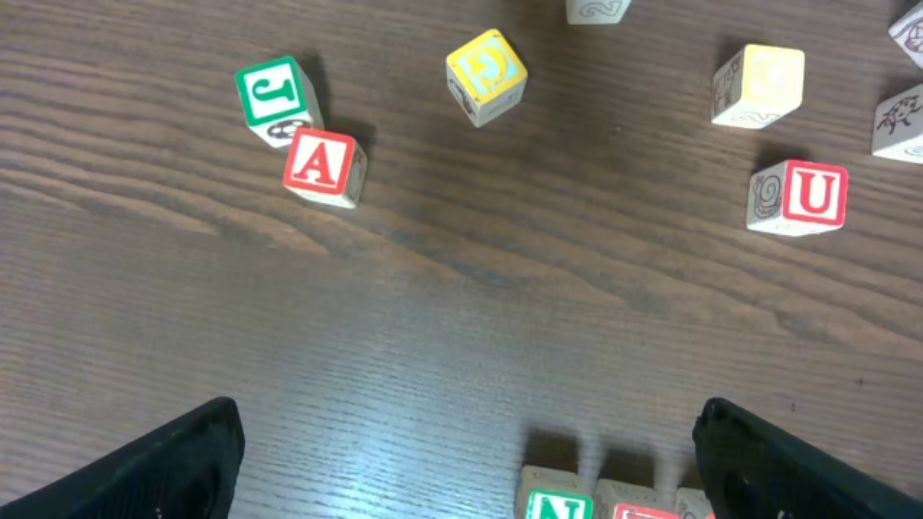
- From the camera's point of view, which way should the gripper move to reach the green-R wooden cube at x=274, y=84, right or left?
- left
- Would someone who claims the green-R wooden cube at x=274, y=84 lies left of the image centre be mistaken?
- no
